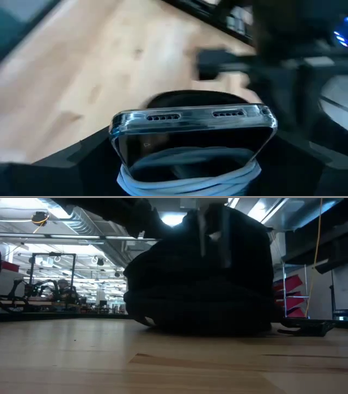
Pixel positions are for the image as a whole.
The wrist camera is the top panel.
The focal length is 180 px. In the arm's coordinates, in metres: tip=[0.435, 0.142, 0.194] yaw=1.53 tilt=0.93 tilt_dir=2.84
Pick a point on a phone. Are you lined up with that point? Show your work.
Phone: pixel (189, 131)
Going straight down, the gripper lands at: (138, 171)
Gap right in the image ≈ -0.016 m (measured in the arm's xy plane; from this camera angle, the point appears right of the landing spot)
Gap up in the image ≈ -0.016 m (measured in the arm's xy plane; from this camera angle, the point appears above the landing spot)
Image right, in the arm's axes = (cos(yaw), sin(yaw)) = (cos(1.53), sin(1.53)) = (0.041, 0.999)
Image up, in the arm's axes = (-sin(yaw), cos(yaw)) = (-0.999, 0.041)
Move = gap right × image right + gap up × image up = -0.016 × (0.041, 0.999) + (-0.016) × (-0.999, 0.041) = (0.015, -0.017) m
New position = tip + move = (0.435, 0.142) + (0.015, -0.017) = (0.450, 0.125) m
Length of the move = √(0.015² + (-0.017)²) = 0.023 m
Lined up (within 0.02 m)? 0.023 ≥ 0.02, so no
